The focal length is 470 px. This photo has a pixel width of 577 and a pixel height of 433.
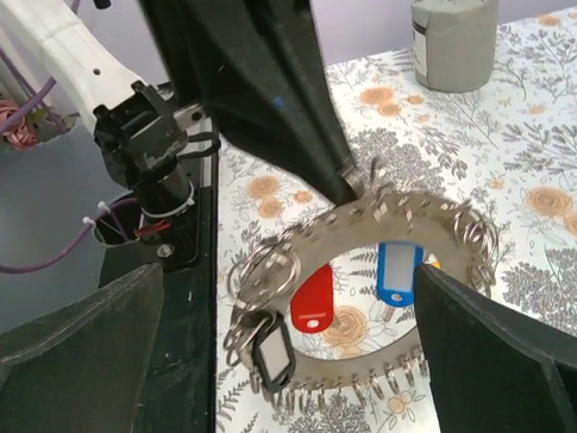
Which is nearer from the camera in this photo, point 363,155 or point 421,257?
point 421,257

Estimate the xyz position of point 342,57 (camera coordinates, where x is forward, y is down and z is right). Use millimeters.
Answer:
(789, -269, 91)

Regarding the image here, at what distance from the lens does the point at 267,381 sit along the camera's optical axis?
230mm

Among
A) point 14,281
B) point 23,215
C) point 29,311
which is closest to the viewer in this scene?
point 29,311

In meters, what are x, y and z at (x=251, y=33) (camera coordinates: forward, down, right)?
(0.181, -0.071, -0.014)

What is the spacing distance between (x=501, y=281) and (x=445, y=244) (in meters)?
0.22

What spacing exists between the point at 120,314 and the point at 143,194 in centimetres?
41.7

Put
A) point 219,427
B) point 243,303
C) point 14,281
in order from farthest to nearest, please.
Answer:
point 14,281, point 219,427, point 243,303

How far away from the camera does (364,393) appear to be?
35.7 centimetres

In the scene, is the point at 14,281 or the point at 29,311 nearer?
the point at 29,311

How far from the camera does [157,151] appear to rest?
0.46 m

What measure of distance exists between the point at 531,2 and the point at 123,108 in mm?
682

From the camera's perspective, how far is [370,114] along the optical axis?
615 millimetres

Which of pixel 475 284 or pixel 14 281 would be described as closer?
pixel 475 284

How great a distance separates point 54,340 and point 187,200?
45.9 cm

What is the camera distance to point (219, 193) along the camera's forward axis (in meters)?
0.57

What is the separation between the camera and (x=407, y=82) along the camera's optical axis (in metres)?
0.65

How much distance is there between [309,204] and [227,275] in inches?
4.91

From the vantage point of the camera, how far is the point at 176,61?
0.693 ft

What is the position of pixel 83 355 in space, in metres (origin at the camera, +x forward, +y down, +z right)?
(0.092, 0.028, -0.041)

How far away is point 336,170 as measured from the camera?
193mm

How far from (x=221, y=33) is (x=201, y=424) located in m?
0.30

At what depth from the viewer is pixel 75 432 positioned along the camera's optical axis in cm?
9.0
